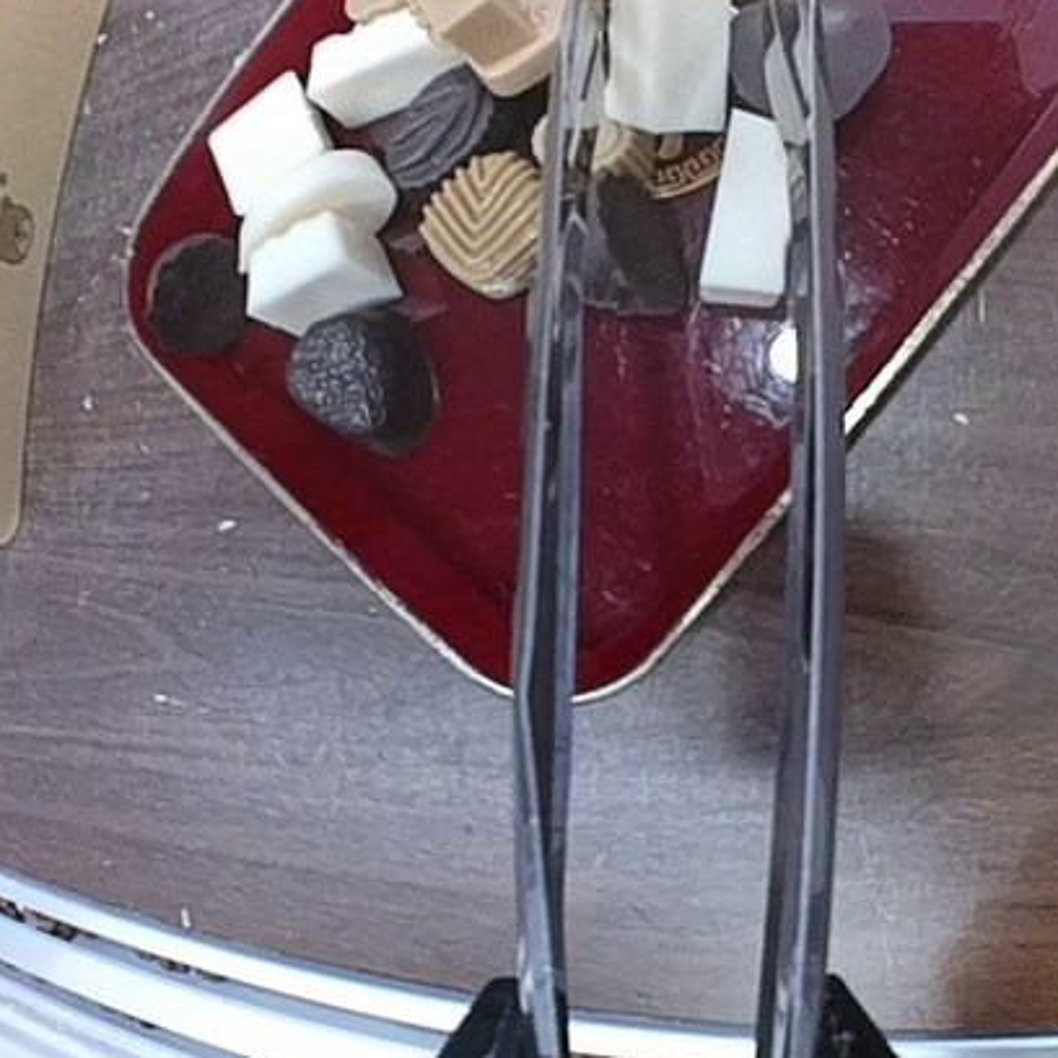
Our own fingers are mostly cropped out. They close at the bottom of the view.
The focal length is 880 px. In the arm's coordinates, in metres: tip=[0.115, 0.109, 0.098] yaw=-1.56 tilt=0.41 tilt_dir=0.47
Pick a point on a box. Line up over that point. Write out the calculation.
Box: at (42, 3)
Spot straight below the gripper: (747, 773)
Error right in the picture ~ -0.195 m
Error up in the picture ~ 0.212 m
Picture right, in the arm's axes = (cos(yaw), sin(yaw)) = (cos(-1.56), sin(-1.56)) = (0.011, -1.000)
Picture up, in the arm's axes = (-sin(yaw), cos(yaw)) = (1.000, 0.011)
Move = error right * picture right + error up * picture up = -0.195 * (0.011, -1.000) + 0.212 * (1.000, 0.011) = (0.210, 0.197) m
Goal = tip + move = (0.115, 0.109) + (0.210, 0.197) = (0.325, 0.306) m
Distance to move = sqrt(0.210**2 + 0.197**2) = 0.288 m
Already lined up (within 0.02 m)? 0.288 >= 0.02, so no
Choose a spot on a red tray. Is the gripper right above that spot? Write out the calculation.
Red tray: at (1028, 24)
Spot straight below the gripper: (747, 773)
Error right in the picture ~ 0.068 m
Error up in the picture ~ 0.164 m
Picture right, in the arm's axes = (cos(yaw), sin(yaw)) = (cos(-1.56), sin(-1.56)) = (0.011, -1.000)
Picture up, in the arm's axes = (-sin(yaw), cos(yaw)) = (1.000, 0.011)
Move = error right * picture right + error up * picture up = 0.068 * (0.011, -1.000) + 0.164 * (1.000, 0.011) = (0.165, -0.066) m
Goal = tip + move = (0.115, 0.109) + (0.165, -0.066) = (0.280, 0.043) m
Distance to move = sqrt(0.165**2 + (-0.066)**2) = 0.178 m
Lined up (within 0.02 m)? 0.178 >= 0.02, so no
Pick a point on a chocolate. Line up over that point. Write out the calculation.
Chocolate: at (359, 374)
Spot straight below the gripper: (747, 773)
Error right in the picture ~ -0.078 m
Error up in the picture ~ 0.087 m
Picture right, in the arm's axes = (cos(yaw), sin(yaw)) = (cos(-1.56), sin(-1.56)) = (0.011, -1.000)
Picture up, in the arm's axes = (-sin(yaw), cos(yaw)) = (1.000, 0.011)
Move = error right * picture right + error up * picture up = -0.078 * (0.011, -1.000) + 0.087 * (1.000, 0.011) = (0.086, 0.079) m
Goal = tip + move = (0.115, 0.109) + (0.086, 0.079) = (0.201, 0.188) m
Distance to move = sqrt(0.086**2 + 0.079**2) = 0.117 m
Already lined up (within 0.02 m)? 0.117 >= 0.02, so no
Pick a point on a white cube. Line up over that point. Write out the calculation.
White cube: at (270, 133)
Spot straight below the gripper: (747, 773)
Error right in the picture ~ -0.103 m
Error up in the picture ~ 0.146 m
Picture right, in the arm's axes = (cos(yaw), sin(yaw)) = (cos(-1.56), sin(-1.56)) = (0.011, -1.000)
Picture up, in the arm's axes = (-sin(yaw), cos(yaw)) = (1.000, 0.011)
Move = error right * picture right + error up * picture up = -0.103 * (0.011, -1.000) + 0.146 * (1.000, 0.011) = (0.145, 0.105) m
Goal = tip + move = (0.115, 0.109) + (0.145, 0.105) = (0.260, 0.214) m
Distance to move = sqrt(0.145**2 + 0.105**2) = 0.179 m
Already lined up (within 0.02 m)? 0.179 >= 0.02, so no
